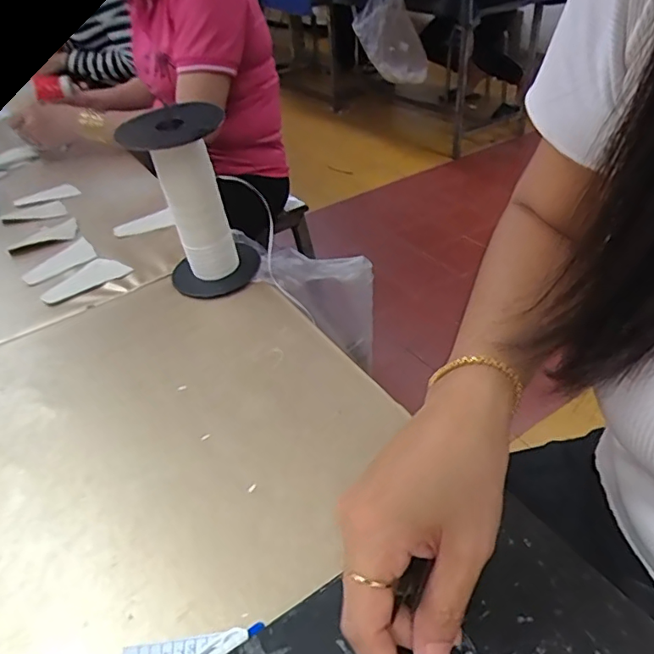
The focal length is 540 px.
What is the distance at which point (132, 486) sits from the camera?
0.380 metres

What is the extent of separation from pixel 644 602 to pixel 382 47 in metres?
2.776

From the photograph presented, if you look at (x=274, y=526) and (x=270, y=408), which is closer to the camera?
(x=274, y=526)

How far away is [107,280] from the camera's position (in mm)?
595

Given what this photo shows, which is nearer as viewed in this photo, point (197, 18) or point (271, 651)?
point (271, 651)

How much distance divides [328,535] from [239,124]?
0.816m

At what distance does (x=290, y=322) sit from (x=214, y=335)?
0.072 meters

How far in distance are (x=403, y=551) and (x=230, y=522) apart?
15.9cm

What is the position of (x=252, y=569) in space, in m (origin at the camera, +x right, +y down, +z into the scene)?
(-0.045, 0.145, 0.320)

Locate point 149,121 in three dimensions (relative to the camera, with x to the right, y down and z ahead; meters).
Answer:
(-0.158, -0.182, 0.475)

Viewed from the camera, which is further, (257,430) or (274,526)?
(257,430)

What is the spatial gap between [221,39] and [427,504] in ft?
2.858

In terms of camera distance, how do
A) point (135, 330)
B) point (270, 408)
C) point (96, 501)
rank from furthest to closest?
point (135, 330)
point (270, 408)
point (96, 501)

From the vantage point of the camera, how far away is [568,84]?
272mm

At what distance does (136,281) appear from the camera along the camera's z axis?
1.927 ft

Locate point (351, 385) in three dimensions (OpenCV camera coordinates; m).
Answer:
(0.019, 0.047, 0.429)

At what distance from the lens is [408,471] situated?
0.238m

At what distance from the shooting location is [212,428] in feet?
1.364

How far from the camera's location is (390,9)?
242.7cm

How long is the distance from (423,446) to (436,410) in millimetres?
24

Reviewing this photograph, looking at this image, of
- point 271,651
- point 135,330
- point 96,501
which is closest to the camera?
point 271,651

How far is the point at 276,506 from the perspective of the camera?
1.161 feet

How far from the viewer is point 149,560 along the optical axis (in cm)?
33.2
